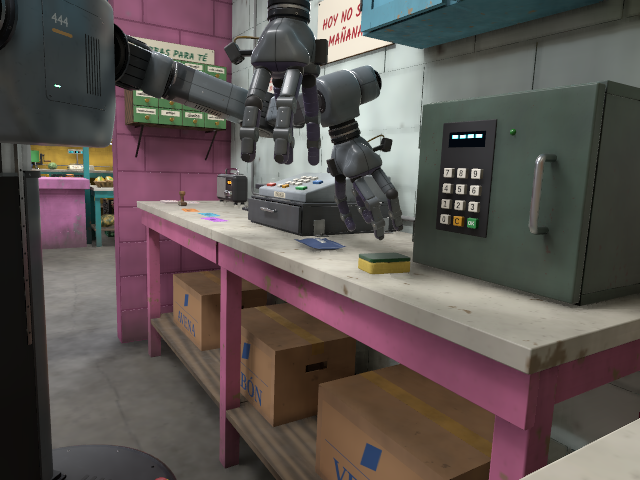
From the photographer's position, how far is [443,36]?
4.522 ft

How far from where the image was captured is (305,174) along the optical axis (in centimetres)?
177.4

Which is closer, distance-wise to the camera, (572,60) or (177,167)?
(572,60)

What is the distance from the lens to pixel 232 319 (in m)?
1.60

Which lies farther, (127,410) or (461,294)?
(127,410)

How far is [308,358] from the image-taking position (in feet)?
5.18

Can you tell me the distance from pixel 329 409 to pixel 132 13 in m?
2.35

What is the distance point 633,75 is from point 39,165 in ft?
31.09

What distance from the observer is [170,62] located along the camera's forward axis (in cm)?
112.0

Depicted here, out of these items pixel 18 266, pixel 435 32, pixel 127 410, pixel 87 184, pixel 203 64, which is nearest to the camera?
pixel 18 266

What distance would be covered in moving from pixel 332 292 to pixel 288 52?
0.52m

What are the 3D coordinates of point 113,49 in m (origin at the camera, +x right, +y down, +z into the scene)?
(-0.439, -0.405, 1.010)

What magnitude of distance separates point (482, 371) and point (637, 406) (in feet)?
2.04

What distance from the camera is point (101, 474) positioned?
3.995ft

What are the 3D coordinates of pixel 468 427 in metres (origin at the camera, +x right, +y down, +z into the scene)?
(0.343, 0.433, 1.097)

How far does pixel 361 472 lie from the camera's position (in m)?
1.14

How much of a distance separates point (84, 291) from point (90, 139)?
10.815 feet

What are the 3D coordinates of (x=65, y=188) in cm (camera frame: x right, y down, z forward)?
(-294.2, -59.5, 548.7)

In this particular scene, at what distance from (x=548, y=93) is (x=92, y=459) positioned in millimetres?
1384

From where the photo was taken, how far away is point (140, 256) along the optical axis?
275.5 cm

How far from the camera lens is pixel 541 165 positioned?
758 mm

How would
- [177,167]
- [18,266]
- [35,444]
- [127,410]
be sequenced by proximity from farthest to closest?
[177,167] > [127,410] > [35,444] > [18,266]

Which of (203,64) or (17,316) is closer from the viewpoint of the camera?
(17,316)
